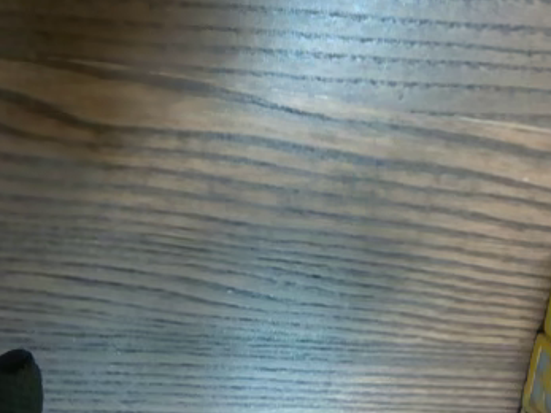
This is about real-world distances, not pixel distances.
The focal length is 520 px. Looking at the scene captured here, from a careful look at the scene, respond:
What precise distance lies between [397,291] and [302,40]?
0.079 meters

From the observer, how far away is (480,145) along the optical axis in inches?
5.58

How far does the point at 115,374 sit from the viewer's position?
0.154 meters

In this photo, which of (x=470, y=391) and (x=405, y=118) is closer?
(x=405, y=118)

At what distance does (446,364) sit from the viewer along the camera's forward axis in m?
0.167

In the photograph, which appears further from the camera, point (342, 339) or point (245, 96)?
point (342, 339)

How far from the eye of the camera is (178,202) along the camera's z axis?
0.138 meters

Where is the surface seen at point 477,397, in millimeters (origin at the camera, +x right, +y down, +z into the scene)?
(69, 66, 174)

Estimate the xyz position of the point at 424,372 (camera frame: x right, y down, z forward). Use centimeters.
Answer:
(4.9, 5.4, 16.7)

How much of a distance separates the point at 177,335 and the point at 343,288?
5.1cm

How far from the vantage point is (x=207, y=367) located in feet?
0.516

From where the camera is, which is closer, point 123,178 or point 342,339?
point 123,178

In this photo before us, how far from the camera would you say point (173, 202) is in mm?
138

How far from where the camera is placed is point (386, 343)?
0.161 m

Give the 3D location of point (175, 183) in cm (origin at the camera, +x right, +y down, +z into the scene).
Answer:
(-2.6, -0.6, 13.6)

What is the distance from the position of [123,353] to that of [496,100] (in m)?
0.127

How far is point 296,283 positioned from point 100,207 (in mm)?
58

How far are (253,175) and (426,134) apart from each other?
48 mm

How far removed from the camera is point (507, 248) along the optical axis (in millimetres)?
154

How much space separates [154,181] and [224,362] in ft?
0.197

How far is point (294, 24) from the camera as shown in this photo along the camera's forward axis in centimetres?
12.6
